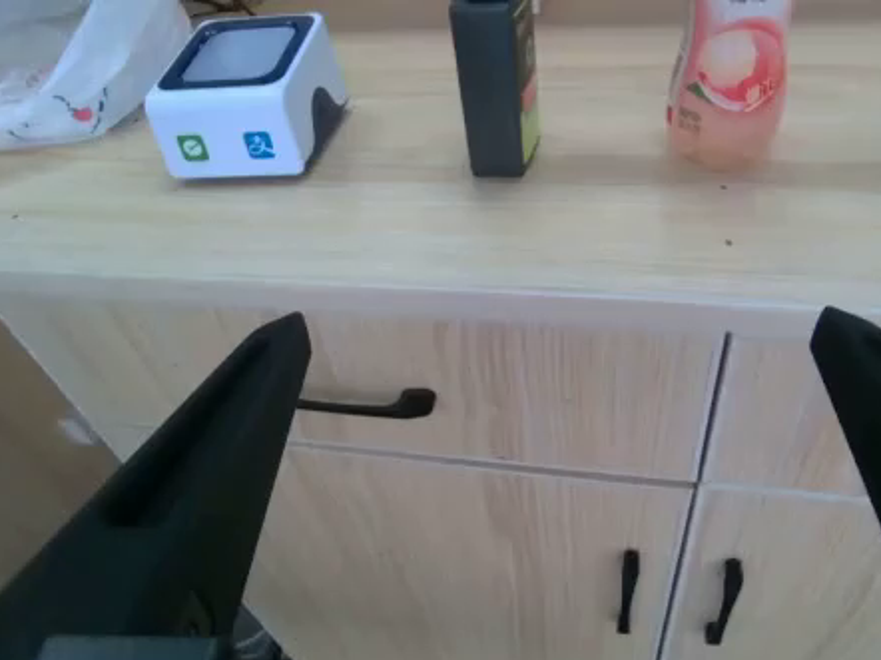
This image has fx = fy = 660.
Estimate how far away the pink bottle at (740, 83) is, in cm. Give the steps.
Physical size ≈ 6.3 cm
Opposite edges: (671, 76), (786, 88)
Size in pixels = √((786 − 671)² + (88 − 76)²) = 116 px
Distance = focal length × physical size ÷ size in pixels = 660 × 6.3 ÷ 116 = 35.8 cm
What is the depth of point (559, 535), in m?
0.52
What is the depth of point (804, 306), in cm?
31.2
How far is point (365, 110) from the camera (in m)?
0.49
